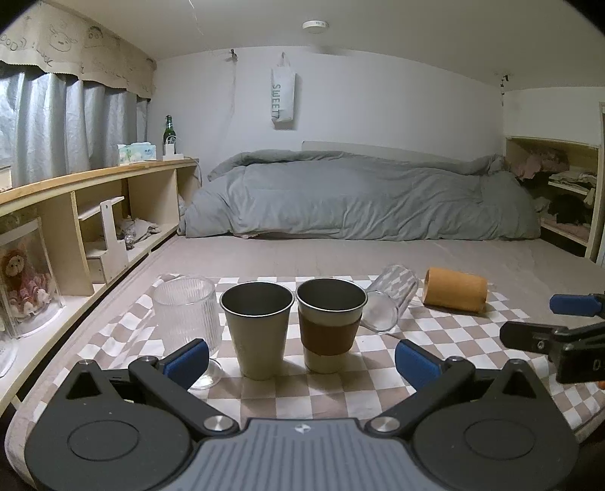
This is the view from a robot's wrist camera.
Of the spot at (x=407, y=63) and the spot at (x=121, y=467), the one in front from the camera's view is the spot at (x=121, y=467).
The estimated depth of the spot at (x=316, y=35) from the camera is 102.0cm.
The distance of the spot at (x=316, y=35) from the spot at (x=270, y=203) is about 93.1cm.
In camera coordinates, the spot at (x=540, y=231) has a depth of 120.7cm.
The segment joining the spot at (x=540, y=231) and the spot at (x=407, y=63) has a length of 126.1cm.
The spot at (x=333, y=318) lies at a distance from the spot at (x=256, y=195) of about 91.9cm.
The range from the camera to the spot at (x=256, y=195) is 111.1cm.
